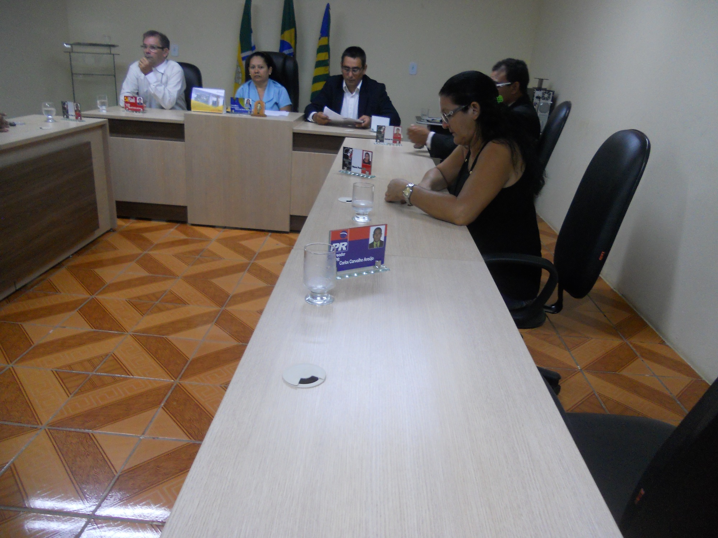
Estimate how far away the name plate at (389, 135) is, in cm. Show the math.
Edges: (376, 135), (401, 135)
Actual size ≈ 15.6 cm
Apparent size = 401 - 376 = 25 px
Focal length ≈ 560 px
Distance = focal length · actual size / apparent size = 560 · 15.6 / 25 = 349.4 cm
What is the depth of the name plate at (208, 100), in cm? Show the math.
Edges: (190, 98), (224, 100)
Actual size ≈ 23.9 cm
Apparent size = √((224 - 190)² + (100 - 98)²) = 34 px
Distance = focal length · actual size / apparent size = 560 · 23.9 / 34 = 393.6 cm
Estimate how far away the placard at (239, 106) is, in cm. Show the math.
Edges: (230, 106), (252, 106)
Actual size ≈ 15.4 cm
Apparent size = 252 - 230 = 22 px
Distance = focal length · actual size / apparent size = 560 · 15.4 / 22 = 392.0 cm
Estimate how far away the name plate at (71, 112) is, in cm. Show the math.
Edges: (62, 111), (81, 111)
Actual size ≈ 12.5 cm
Apparent size = 81 - 62 = 19 px
Distance = focal length · actual size / apparent size = 560 · 12.5 / 19 = 368.4 cm
